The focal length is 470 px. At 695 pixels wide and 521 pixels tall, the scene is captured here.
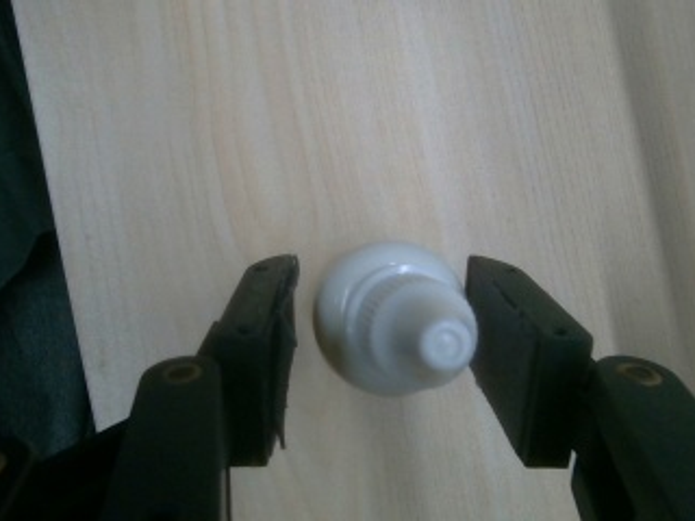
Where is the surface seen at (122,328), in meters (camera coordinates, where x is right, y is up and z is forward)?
(-0.065, -0.020, 0.134)

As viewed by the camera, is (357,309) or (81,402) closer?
(357,309)

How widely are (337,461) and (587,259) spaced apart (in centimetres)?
9.9

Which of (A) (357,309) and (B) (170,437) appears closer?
(B) (170,437)

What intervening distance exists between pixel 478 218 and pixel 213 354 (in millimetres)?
98

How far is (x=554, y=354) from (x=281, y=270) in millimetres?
53

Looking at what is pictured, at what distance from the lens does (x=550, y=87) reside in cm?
14.7

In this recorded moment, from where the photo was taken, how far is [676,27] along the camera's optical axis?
0.151 meters

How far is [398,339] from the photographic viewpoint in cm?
8.0

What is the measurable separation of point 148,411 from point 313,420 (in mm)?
86

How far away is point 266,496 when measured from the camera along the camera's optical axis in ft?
0.456

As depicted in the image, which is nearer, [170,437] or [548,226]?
[170,437]

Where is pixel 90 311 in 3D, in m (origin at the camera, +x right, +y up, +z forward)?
(-0.074, -0.015, 0.133)

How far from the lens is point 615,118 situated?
0.149 m

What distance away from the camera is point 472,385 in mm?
145

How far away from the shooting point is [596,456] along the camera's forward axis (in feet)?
0.221

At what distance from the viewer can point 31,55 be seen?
5.13 inches

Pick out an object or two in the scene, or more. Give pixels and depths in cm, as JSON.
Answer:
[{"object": "small white bottle", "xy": [396, 318], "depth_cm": 8.1}]
